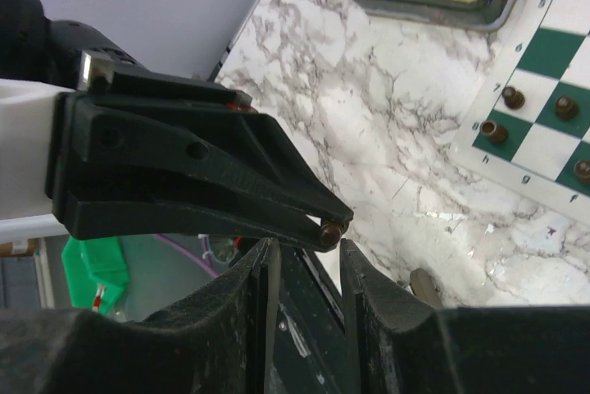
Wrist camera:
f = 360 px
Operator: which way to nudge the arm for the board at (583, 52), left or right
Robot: Right.
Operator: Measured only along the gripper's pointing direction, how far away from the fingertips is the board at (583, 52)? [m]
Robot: 0.183 m.
